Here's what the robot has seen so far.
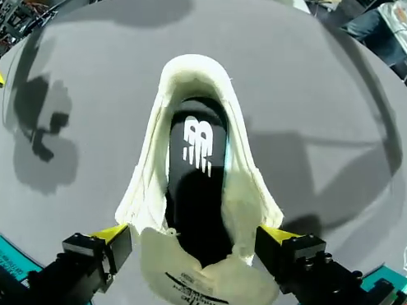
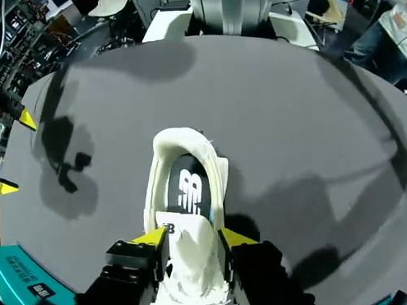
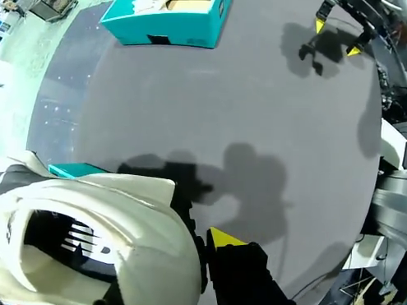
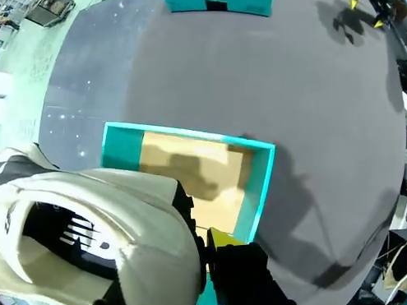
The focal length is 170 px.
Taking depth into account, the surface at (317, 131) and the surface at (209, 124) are 27.0 cm apart.
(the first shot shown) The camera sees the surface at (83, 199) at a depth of 20.2 cm.
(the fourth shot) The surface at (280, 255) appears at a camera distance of 37.7 cm.
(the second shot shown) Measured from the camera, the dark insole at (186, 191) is 21.2 cm away.
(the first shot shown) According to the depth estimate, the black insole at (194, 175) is 17.3 cm from the camera.
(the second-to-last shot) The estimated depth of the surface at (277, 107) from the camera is 39.3 cm.
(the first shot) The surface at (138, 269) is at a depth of 19.6 cm.
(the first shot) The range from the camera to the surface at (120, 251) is 8.2 cm.
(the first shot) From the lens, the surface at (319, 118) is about 22.3 cm away.
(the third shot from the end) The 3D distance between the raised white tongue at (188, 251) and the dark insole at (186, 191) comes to 8.6 cm.
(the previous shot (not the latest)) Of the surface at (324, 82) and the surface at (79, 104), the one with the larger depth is the surface at (79, 104).
